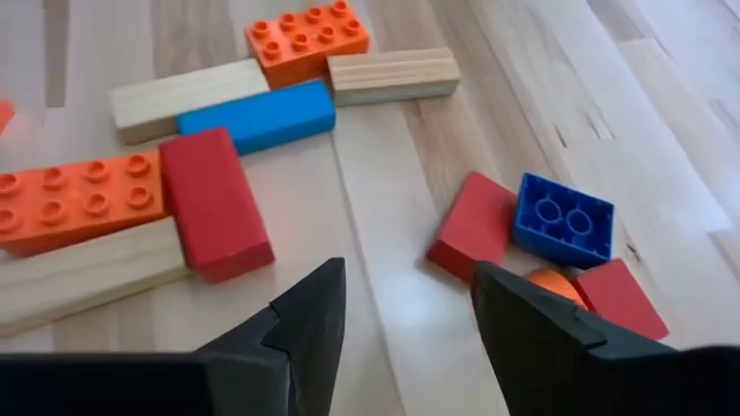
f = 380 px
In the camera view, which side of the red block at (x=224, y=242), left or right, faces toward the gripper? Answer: right
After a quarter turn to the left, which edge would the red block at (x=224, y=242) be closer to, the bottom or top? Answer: bottom
